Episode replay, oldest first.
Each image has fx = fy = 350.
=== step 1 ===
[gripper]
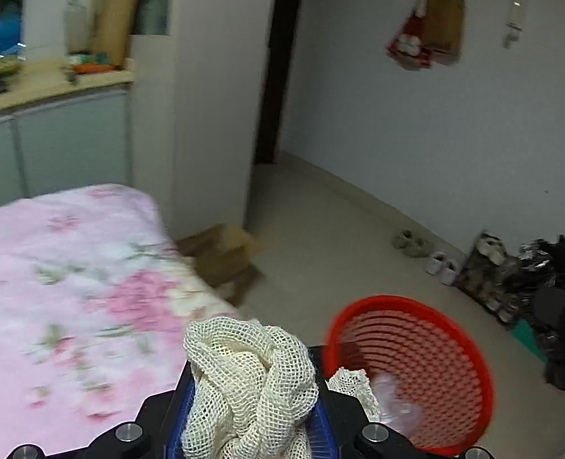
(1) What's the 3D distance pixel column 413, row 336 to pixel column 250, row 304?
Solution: Around 0.94 m.
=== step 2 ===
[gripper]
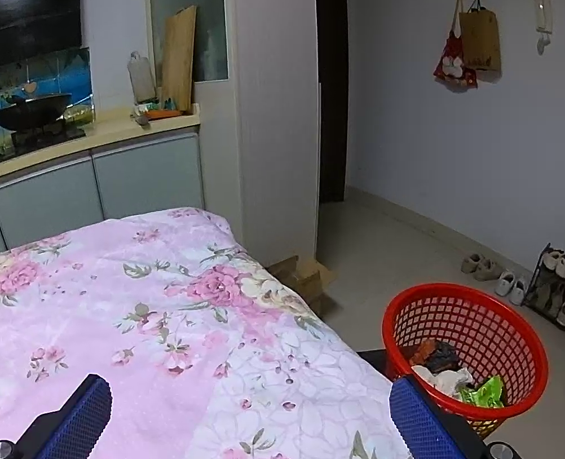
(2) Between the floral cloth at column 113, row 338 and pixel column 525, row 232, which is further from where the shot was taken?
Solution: I think pixel column 525, row 232.
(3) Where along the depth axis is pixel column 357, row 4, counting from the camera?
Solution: Pixel column 357, row 4 sits about 2.02 m away.
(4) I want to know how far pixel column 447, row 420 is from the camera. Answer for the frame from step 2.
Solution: Close to 0.08 m.
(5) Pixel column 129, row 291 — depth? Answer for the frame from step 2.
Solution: Pixel column 129, row 291 sits about 0.36 m away.
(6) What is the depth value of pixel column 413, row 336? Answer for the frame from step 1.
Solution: About 0.42 m from the camera.
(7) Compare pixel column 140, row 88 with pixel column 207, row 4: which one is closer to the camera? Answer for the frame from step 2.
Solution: It's pixel column 207, row 4.
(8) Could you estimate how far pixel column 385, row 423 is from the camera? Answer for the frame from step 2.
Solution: 0.22 m from the camera.
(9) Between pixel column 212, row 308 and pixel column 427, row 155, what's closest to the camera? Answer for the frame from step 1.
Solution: Closer: pixel column 212, row 308
